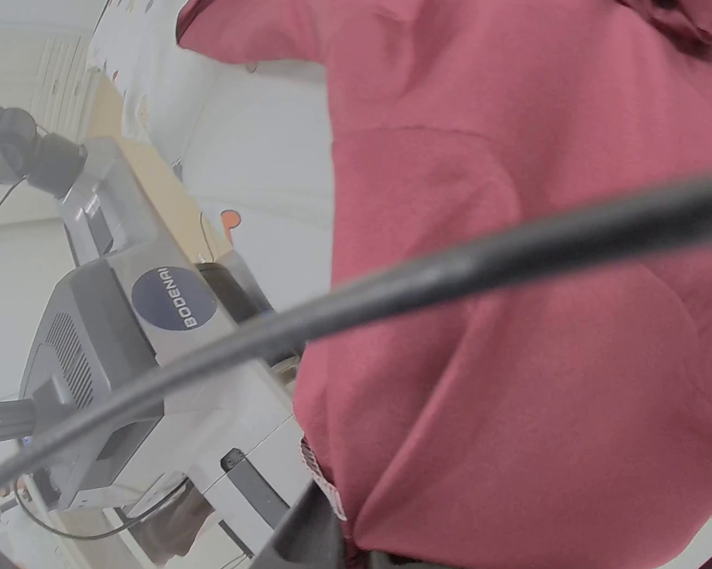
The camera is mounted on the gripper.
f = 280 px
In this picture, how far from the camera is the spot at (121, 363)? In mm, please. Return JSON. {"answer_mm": 168}
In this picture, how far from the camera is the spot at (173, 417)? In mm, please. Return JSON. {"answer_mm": 183}
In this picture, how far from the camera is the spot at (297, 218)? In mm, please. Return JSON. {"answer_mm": 233}
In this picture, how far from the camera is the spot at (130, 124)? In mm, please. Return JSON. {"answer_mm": 388}
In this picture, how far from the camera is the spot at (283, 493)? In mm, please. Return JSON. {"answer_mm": 193}
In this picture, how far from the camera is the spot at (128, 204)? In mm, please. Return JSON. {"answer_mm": 299}
